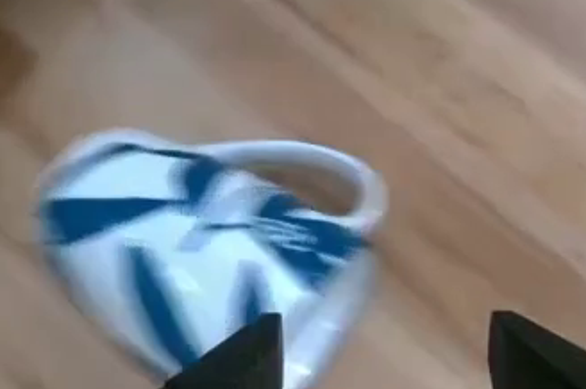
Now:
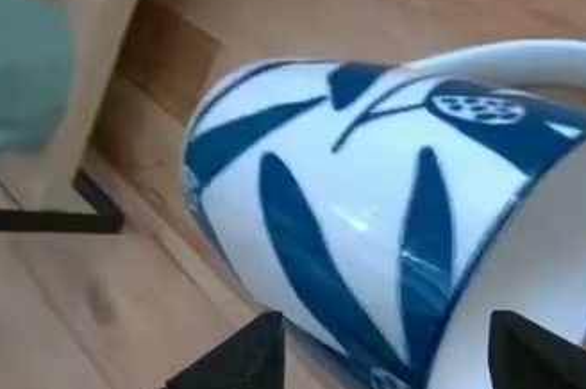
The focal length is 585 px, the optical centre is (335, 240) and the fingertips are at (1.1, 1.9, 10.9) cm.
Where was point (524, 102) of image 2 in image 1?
[315, 228]
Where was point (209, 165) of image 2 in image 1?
[74, 227]
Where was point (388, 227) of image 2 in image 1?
[220, 313]
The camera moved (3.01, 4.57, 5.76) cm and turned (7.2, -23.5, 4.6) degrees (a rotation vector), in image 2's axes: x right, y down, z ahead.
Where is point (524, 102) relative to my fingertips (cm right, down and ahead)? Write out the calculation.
Same point in image 1: (315, 228)
Lens distortion: small
With the camera's turn undone = (315, 228) rotated by (-7.2, 23.5, -4.6) degrees = (569, 296)
Shift in y = 296 - 102 = 194 px
Pixels from centre = 296 - 240 = 56 px
Depth = (focal length * move down - pixels from centre * move ahead) / shift = (585 * 4.57 - 56 * 5.76) / 194 = (2673.45 - 322.56) / 194 = 2350.89 / 194 = 12.1 cm
Right of the camera = (x - centre x) * depth / focal length = (524 - 335) * 12.1 / 585 = 3.9 cm
Down from the camera = (y - centre y) * depth / focal length = (102 - 240) * 12.1 / 585 = -2.9 cm
From the fingertips = (right, down, depth) - fingertips = (3.9, -2.9, 12.1) - (1.1, 1.9, 10.9) = (2.8, -4.8, 1.2) cm
Would closing now pinch that exact spot? no
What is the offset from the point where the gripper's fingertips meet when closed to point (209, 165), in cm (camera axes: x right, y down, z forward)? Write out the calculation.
Same point in image 1: (74, 227)
Lens distortion: small
With the camera's turn undone = (74, 227) rotated by (-7.2, 23.5, -4.6) degrees = (331, 310)
Shift in y = 310 - 165 = 145 px
Pixels from centre = 310 - 240 = 70 px
Depth = (focal length * move down - pixels from centre * move ahead) / shift = (585 * 4.57 - 70 * 5.76) / 145 = (2673.45 - 403.2) / 145 = 2270.25 / 145 = 15.7 cm
Right of the camera = (x - centre x) * depth / focal length = (209 - 335) * 15.7 / 585 = -3.4 cm
Down from the camera = (y - centre y) * depth / focal length = (165 - 240) * 15.7 / 585 = -2.0 cm
From the fingertips = (right, down, depth) - fingertips = (-3.4, -2.0, 15.7) - (1.1, 1.9, 10.9) = (-4.5, -3.9, 4.8) cm
Would closing now pinch that exact spot? no
